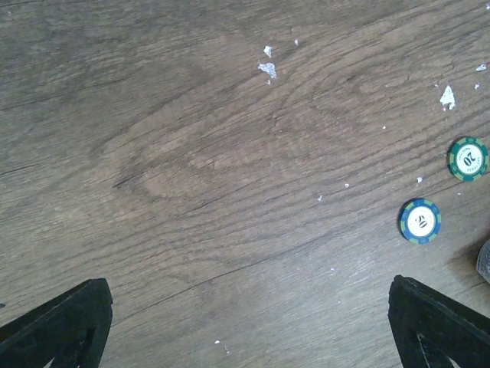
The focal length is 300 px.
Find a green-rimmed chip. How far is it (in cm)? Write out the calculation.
Pixel: (468, 159)
Opposite edges: (467, 136), (467, 181)
Span in the image = 181 - 136 = 45 px
Physical span ≈ 4.0 cm
Distance = focal length × physical span / span in the image = 300 × 4.0 / 45 = 26.7 cm
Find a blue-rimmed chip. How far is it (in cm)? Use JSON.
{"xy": [419, 221], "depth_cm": 26.3}
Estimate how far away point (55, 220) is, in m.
0.224
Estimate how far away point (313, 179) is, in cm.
25.0
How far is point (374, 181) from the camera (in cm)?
25.8
